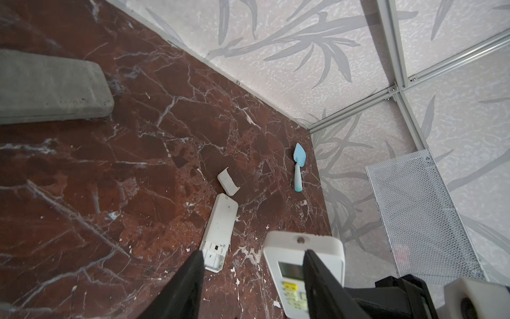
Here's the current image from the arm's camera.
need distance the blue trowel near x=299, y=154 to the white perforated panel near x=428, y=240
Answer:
0.459 m
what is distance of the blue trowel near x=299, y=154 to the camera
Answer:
0.690 m
